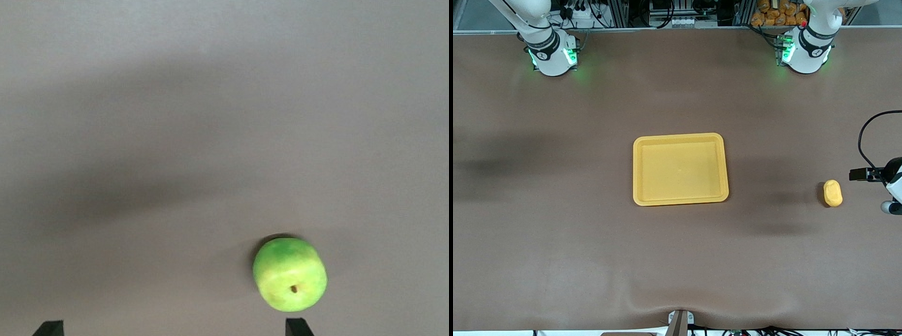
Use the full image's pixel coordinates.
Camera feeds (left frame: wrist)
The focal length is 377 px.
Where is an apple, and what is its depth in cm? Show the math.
Pixel: (290, 274)
Opposite edges: (271, 237), (306, 308)
Apparent span = √((306 - 271)² + (308 - 237)²) = 79 px
Actual span ≈ 8.9 cm
Distance = focal length × actual span / apparent span = 377 × 8.9 / 79 = 42.5 cm
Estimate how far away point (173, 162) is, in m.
0.411
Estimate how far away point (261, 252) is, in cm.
44.1
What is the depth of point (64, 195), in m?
0.415
